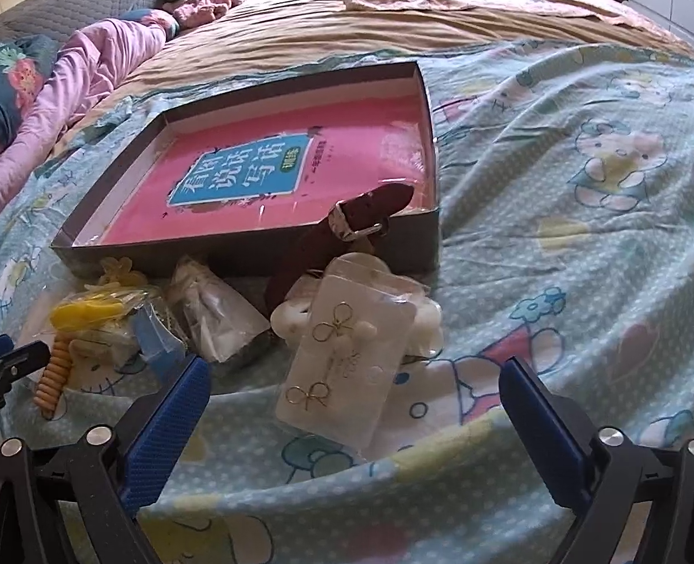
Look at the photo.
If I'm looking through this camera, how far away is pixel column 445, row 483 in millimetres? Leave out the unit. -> 113
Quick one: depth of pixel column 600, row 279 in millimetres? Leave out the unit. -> 156
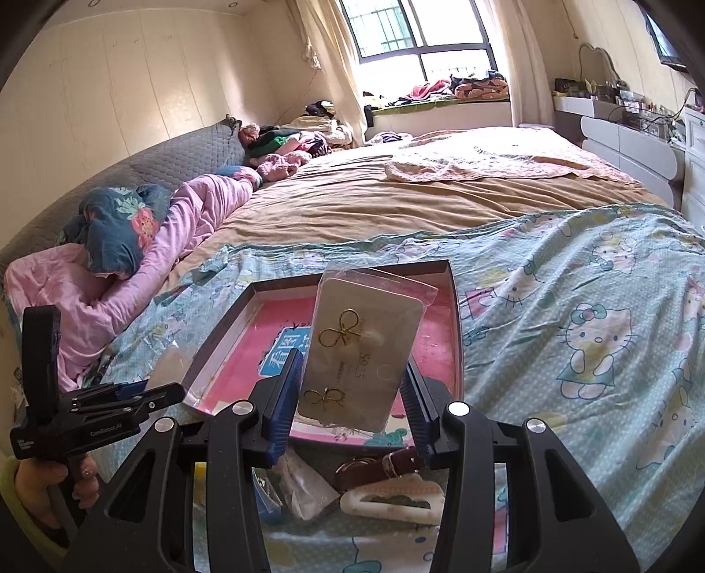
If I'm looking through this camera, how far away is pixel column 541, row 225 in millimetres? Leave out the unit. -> 362
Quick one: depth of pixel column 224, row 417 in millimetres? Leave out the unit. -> 68
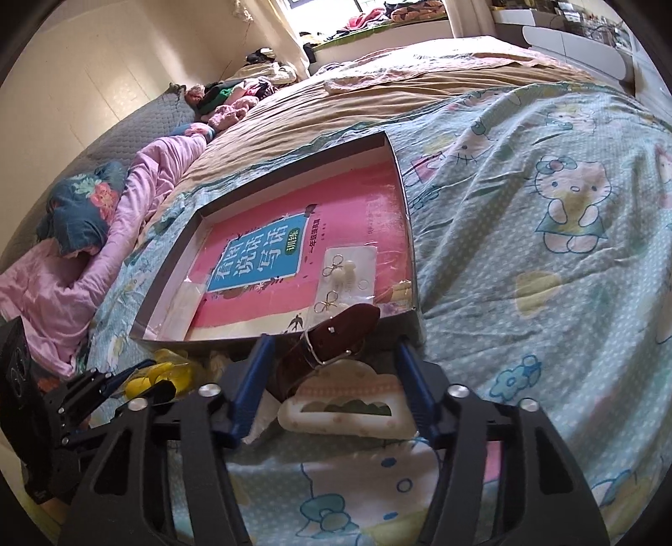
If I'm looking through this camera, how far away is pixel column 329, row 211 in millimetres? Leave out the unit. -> 251
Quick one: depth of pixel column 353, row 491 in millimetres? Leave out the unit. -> 97
